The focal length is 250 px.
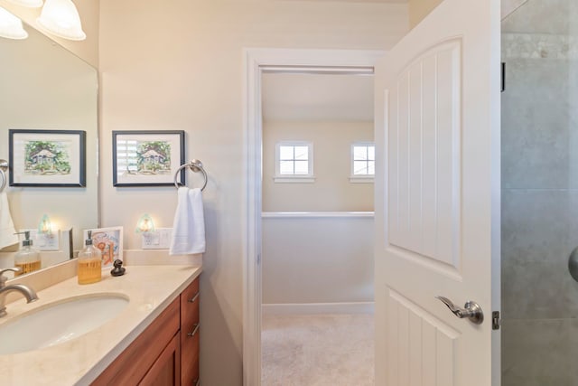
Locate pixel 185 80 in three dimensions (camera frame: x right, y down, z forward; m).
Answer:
(-0.59, -0.64, 1.43)

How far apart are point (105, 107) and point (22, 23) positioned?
1.52ft

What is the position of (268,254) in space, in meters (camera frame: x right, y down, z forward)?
(-0.21, 0.62, 2.56)

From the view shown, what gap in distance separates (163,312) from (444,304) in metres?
1.05

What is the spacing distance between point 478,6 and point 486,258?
752 mm

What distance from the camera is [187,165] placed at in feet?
4.56

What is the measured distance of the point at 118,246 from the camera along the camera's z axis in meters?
1.36

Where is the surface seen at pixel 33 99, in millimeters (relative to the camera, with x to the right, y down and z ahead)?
(-1047, -382, 1035)

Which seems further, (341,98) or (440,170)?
(341,98)

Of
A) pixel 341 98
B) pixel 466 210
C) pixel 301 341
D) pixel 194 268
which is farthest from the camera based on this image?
pixel 341 98

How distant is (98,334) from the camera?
711 millimetres

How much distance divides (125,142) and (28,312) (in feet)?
2.89

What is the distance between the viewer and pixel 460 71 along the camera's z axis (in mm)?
825

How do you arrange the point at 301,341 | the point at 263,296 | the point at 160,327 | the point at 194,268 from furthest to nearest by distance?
the point at 263,296
the point at 301,341
the point at 194,268
the point at 160,327

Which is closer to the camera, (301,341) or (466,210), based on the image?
(466,210)

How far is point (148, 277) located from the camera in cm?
122

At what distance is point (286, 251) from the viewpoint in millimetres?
2576

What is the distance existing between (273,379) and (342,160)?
10.0 ft

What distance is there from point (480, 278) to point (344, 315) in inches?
81.6

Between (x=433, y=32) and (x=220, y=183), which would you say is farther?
(x=220, y=183)

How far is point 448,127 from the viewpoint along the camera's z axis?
0.86 meters

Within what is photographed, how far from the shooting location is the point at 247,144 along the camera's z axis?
1.43 m

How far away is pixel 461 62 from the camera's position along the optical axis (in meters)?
0.82
